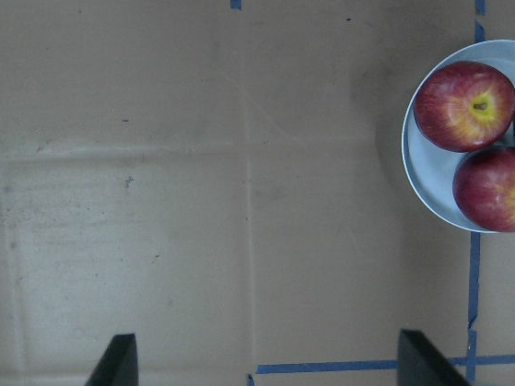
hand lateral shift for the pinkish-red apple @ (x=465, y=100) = Right 17.8cm
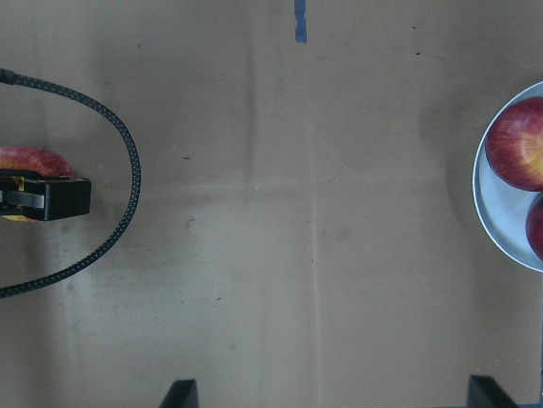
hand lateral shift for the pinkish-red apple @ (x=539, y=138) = Right 17.9cm
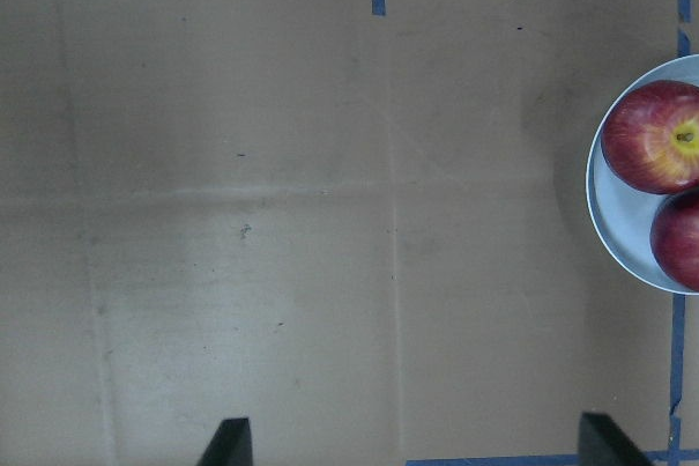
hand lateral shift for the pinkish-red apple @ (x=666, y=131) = Right 18.0cm
